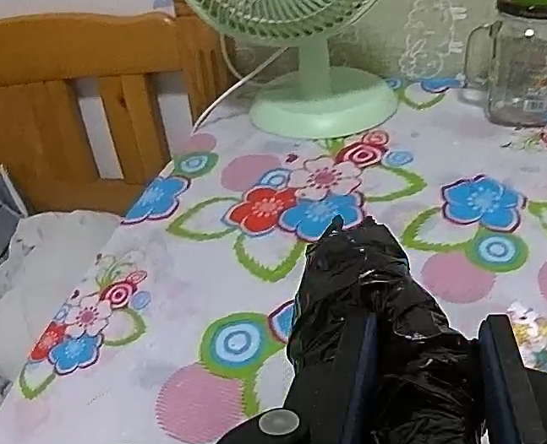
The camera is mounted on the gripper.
(1) Does the flowered table @ (469, 193) lie beyond 200 millimetres of the camera?
Solution: Yes
(2) What's farther from the viewpoint: the crumpled black plastic bag @ (410, 413) or the point at (86, 97)?
Solution: point at (86, 97)
(3) I'm trying to figure out if the point at (98, 12) or the point at (112, 428) is closer to the camera. Which?
Solution: point at (112, 428)
(4) Figure out the depth difference between the point at (160, 49) and the closer point at (263, 320)
Use mm. Just the number.
Solution: 353
(5) distance camera the point at (35, 49)
Use mm. Just the number.
Solution: 768
